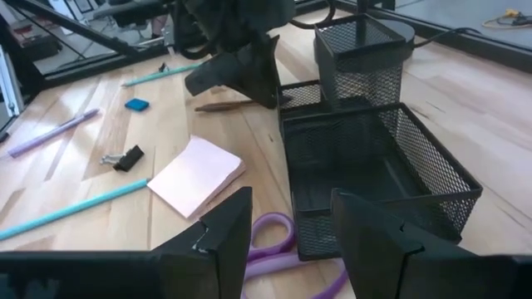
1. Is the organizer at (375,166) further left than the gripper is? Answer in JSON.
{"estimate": false}
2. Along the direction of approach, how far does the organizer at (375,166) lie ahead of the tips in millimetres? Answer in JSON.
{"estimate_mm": 126}
